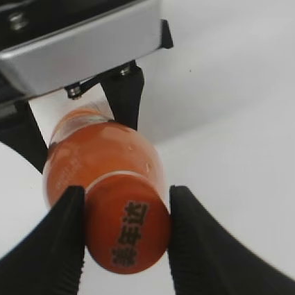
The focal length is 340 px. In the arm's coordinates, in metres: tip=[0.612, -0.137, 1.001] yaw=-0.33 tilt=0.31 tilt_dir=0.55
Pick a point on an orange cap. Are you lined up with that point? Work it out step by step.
Orange cap: pixel (128, 228)
Spot straight below the gripper: (128, 214)
Gap right in the picture: about -0.002 m
Gap up in the picture: about 0.000 m
Picture right, in the arm's axes = (cos(yaw), sin(yaw)) = (cos(-0.33), sin(-0.33)) = (0.946, -0.324)
Picture up, in the arm's axes = (-sin(yaw), cos(yaw)) = (0.324, 0.946)
Move = gap right * picture right + gap up * picture up = -0.002 * (0.946, -0.324) + 0.000 * (0.324, 0.946) = (-0.002, 0.001) m
Target = tip + move = (0.612, -0.137) + (-0.002, 0.001) = (0.610, -0.136) m
Length of the move = sqrt((-0.002)^2 + 0.001^2) = 0.002 m
Lined up (within 0.02 m)? 0.002 < 0.02, so yes
